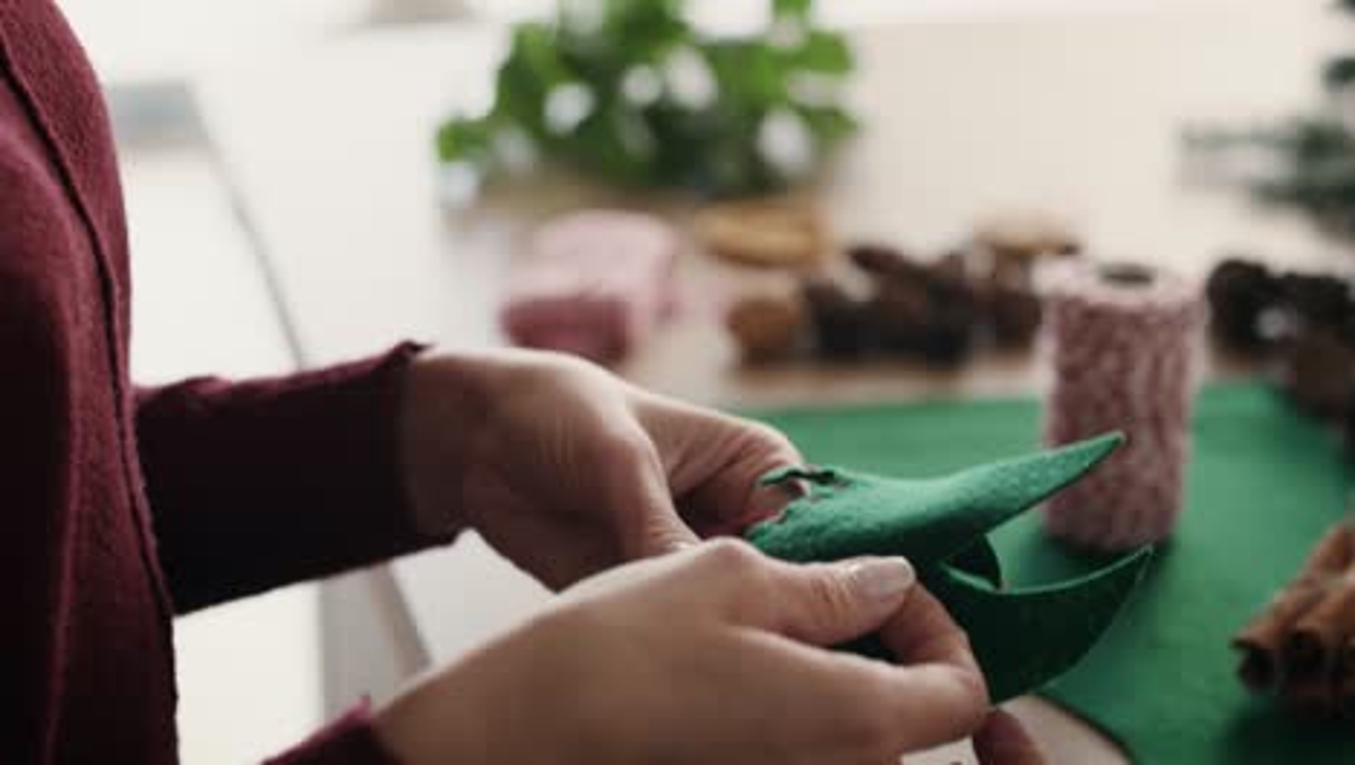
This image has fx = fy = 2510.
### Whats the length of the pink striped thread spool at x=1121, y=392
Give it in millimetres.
103

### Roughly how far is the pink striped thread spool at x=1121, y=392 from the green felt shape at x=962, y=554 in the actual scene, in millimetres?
214

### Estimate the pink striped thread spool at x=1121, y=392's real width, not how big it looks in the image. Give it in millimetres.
53

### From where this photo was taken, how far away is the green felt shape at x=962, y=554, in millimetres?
719

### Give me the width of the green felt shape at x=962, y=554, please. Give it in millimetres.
62

